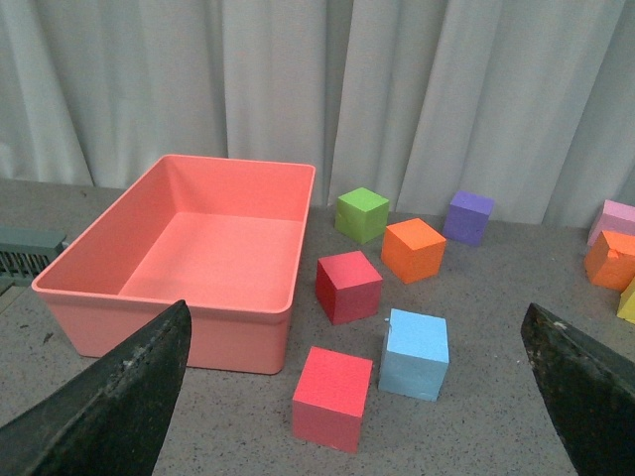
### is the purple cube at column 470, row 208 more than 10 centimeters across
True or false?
false

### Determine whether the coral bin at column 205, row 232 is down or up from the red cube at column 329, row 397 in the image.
up

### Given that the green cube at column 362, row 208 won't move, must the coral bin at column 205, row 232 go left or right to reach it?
right

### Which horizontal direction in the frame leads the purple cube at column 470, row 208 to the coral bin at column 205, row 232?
left

